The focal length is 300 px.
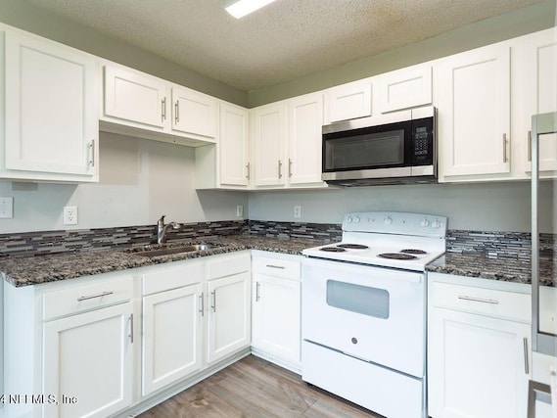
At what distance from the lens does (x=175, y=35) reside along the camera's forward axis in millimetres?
2240

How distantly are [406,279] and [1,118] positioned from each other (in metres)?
2.29

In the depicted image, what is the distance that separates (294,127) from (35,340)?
7.09 feet

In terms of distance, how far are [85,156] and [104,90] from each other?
0.44 metres

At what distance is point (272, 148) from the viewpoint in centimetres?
273

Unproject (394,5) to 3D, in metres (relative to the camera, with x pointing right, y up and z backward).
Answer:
(0.74, 1.30, -1.89)

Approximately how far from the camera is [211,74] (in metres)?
2.94

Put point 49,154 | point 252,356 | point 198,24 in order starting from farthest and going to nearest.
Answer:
1. point 252,356
2. point 198,24
3. point 49,154

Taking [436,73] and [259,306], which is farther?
[259,306]

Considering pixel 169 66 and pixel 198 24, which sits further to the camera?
pixel 169 66

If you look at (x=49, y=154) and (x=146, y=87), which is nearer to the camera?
(x=49, y=154)

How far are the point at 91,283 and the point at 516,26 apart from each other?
9.92 ft

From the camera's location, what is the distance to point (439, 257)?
188 centimetres

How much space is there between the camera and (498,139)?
171 cm

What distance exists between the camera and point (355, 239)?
8.20ft

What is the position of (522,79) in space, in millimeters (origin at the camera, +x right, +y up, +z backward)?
(1353, 717, -1638)

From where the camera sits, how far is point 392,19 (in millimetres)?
2036

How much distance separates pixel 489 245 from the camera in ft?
6.50

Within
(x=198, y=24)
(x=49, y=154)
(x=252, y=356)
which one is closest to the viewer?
(x=49, y=154)

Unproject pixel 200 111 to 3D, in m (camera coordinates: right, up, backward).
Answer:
(-0.65, 0.81, -2.47)

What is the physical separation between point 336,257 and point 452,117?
1.14 meters

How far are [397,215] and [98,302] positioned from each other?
2055mm

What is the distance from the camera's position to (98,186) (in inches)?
85.8
